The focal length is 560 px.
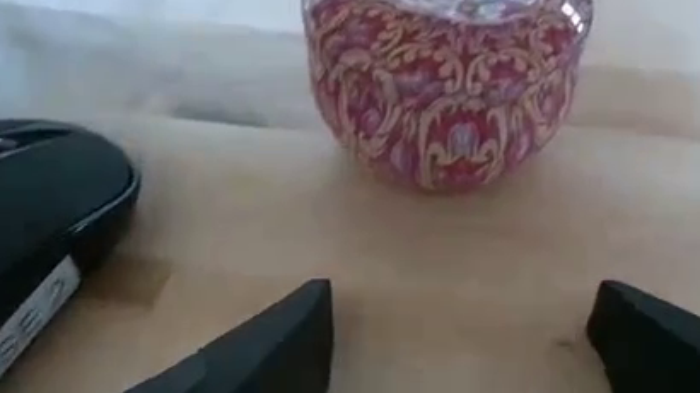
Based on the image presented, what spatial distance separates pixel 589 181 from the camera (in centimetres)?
13.3

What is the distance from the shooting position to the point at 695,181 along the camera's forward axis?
5.14 inches

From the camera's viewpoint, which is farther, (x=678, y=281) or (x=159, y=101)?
(x=159, y=101)

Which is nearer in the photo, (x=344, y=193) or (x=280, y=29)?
(x=344, y=193)

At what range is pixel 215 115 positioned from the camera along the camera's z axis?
16.5 centimetres

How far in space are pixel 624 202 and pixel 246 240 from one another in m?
0.09

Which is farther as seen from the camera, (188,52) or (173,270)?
(188,52)

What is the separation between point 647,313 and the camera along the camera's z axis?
0.08 meters

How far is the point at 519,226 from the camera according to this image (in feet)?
0.41

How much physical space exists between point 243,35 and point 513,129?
0.12 meters

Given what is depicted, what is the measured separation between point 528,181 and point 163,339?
90 mm

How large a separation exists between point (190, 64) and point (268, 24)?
31mm

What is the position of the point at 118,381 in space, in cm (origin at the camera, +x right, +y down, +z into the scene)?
(-4.3, 3.5, 10.9)

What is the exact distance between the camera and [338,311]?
0.12 meters

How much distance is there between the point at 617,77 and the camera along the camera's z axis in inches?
6.42

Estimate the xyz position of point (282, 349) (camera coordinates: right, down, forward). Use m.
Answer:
(-0.009, 0.021, 0.077)

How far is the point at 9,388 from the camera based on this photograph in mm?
110

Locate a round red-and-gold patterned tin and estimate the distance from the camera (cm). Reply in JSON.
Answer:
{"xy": [444, 48], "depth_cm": 10.5}
